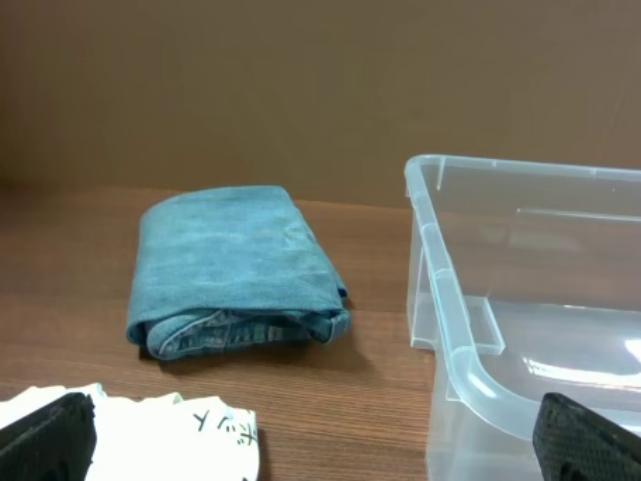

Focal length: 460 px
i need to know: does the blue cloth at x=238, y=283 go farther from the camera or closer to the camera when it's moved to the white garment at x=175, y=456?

closer

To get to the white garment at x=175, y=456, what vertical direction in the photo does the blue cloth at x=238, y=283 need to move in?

down

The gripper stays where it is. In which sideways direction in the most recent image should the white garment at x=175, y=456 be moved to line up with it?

right

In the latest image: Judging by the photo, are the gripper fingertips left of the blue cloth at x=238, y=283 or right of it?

right

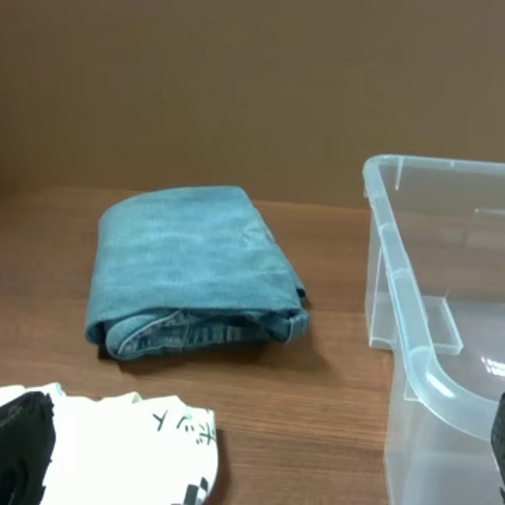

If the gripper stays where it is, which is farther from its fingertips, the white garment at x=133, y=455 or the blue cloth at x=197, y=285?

blue cloth

